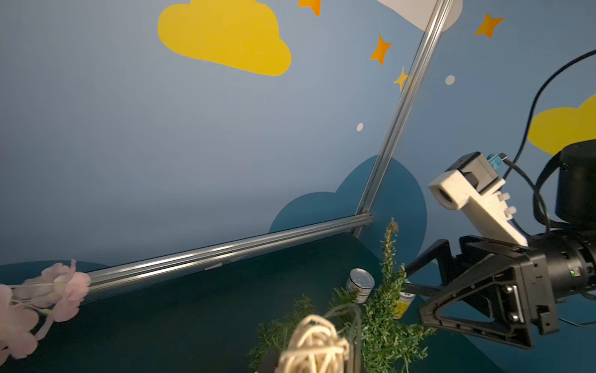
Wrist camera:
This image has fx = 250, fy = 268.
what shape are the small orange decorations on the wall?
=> four-pointed stars
Which is the far one, pixel x=361, y=287 or pixel x=286, y=358? Return JSON.
=> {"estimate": "pixel x=361, y=287"}
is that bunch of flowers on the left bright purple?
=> no, they're pale pink
If I'm looking through this camera, how far away is pixel x=28, y=336? (in mm) Return JSON.
=> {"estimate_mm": 205}
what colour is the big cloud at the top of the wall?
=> yellow
Camera distance of pixel x=486, y=293? (in mm) Return JSON.
=> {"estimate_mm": 207}
